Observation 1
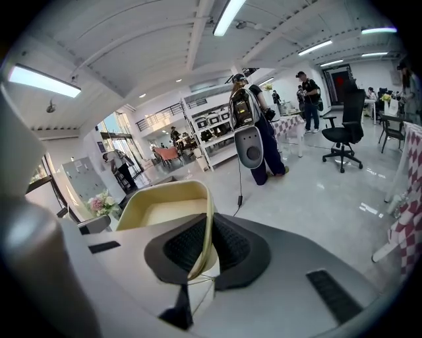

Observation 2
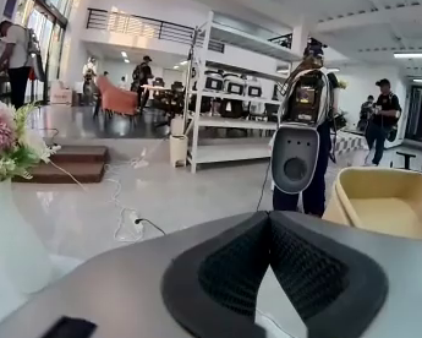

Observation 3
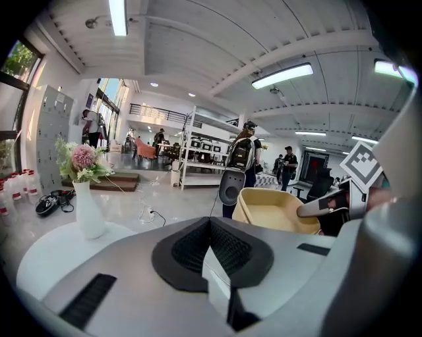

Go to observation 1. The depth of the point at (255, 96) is 0.9 m.
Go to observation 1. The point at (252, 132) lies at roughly 1.0 m from the camera.
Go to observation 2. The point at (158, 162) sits 2.6 m from the camera.
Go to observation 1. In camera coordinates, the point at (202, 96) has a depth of 2.2 m.
